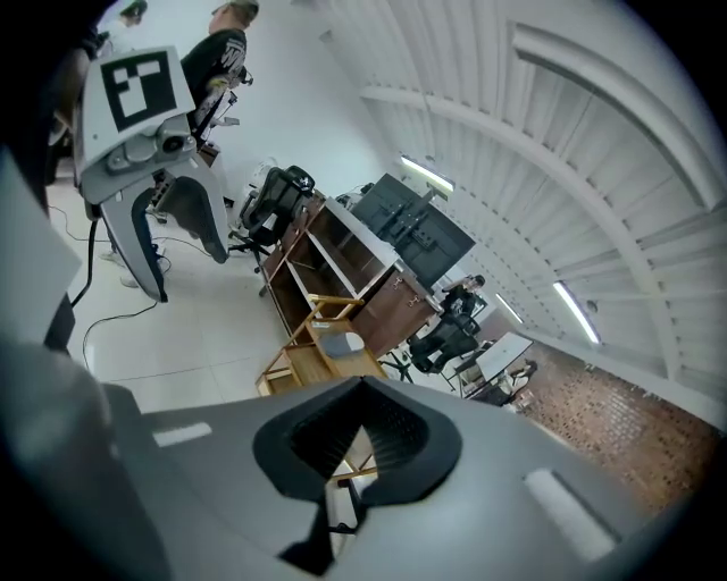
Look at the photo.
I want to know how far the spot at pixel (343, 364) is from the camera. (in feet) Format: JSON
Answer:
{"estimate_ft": 2.2}
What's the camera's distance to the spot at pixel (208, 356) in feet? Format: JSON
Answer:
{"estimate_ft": 2.6}
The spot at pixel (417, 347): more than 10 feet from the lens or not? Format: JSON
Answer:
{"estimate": false}
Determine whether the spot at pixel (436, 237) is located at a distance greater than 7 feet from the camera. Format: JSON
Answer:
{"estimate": false}
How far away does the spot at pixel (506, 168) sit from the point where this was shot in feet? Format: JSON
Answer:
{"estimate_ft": 5.1}
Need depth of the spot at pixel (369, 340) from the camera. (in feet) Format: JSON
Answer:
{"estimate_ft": 3.1}
